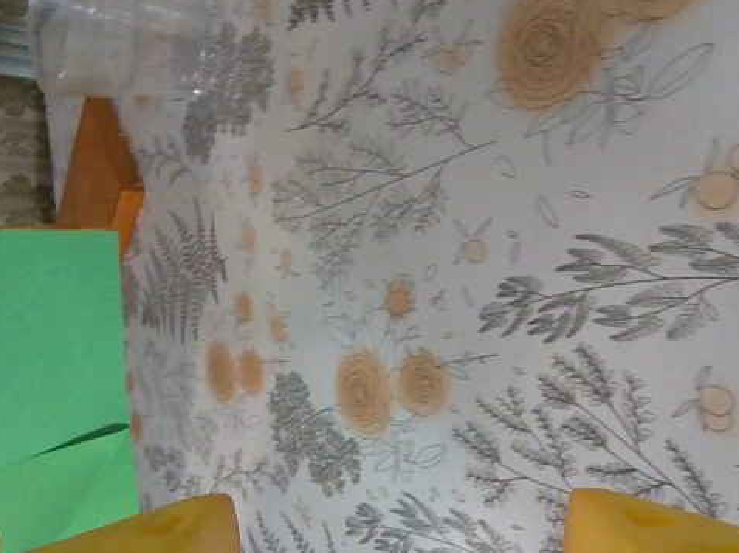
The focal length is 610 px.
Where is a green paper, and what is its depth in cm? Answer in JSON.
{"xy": [10, 364], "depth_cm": 26.1}
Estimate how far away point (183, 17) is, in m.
0.362
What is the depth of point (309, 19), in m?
0.305
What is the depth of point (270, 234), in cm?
34.4
